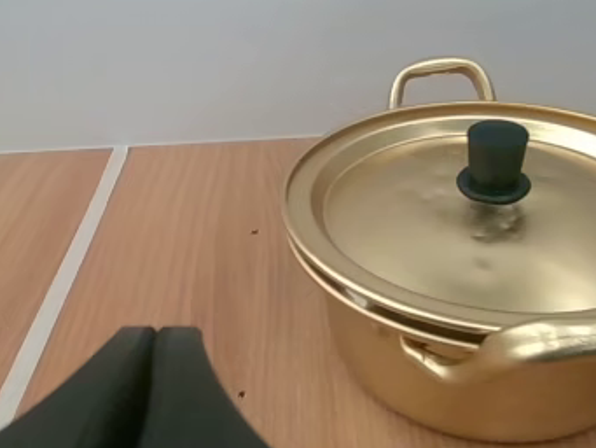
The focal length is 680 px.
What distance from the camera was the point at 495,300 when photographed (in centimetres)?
23.3

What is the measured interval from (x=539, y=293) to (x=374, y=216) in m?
0.071

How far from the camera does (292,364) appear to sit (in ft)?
1.018

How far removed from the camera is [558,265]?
245 mm

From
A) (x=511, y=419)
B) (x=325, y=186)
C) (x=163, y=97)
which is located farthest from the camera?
(x=163, y=97)

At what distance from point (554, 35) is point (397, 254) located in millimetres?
271

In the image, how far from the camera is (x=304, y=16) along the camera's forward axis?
0.445m

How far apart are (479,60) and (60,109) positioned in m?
0.297

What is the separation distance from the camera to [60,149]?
0.501 metres

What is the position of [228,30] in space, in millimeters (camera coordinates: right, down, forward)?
(-47, -130, 449)

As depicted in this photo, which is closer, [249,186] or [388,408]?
[388,408]

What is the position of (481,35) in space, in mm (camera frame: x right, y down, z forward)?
(120, -124, 453)

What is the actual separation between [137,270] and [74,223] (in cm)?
7.1

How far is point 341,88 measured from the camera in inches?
18.65

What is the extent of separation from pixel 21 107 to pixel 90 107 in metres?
0.052

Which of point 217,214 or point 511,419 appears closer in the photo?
point 511,419

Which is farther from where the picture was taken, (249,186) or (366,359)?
(249,186)

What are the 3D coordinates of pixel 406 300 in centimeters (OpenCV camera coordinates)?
(3.5, 2.5, 23.2)

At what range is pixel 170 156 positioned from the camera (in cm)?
48.0

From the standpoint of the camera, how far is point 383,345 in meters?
0.250

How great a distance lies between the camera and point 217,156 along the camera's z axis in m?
0.476

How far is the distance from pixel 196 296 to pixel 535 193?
17.1cm

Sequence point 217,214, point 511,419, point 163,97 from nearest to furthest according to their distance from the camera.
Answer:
point 511,419 < point 217,214 < point 163,97
